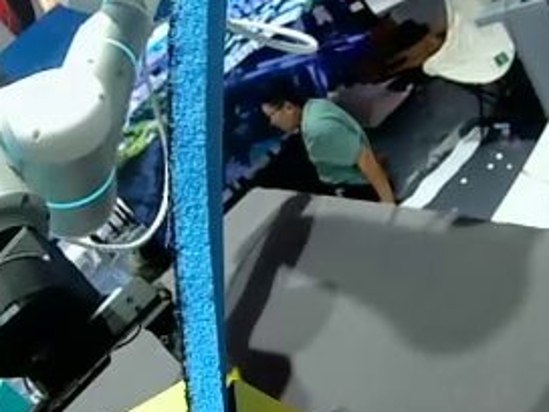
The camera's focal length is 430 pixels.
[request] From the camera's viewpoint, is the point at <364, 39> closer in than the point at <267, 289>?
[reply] No.
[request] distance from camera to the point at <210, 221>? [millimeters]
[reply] The point at <210, 221> sits about 70 millimetres away.
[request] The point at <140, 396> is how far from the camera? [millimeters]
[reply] It's about 552 millimetres away.
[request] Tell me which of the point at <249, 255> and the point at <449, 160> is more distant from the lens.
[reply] Farther: the point at <449, 160>
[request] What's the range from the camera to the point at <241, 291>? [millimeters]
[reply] I'd say 621 millimetres.
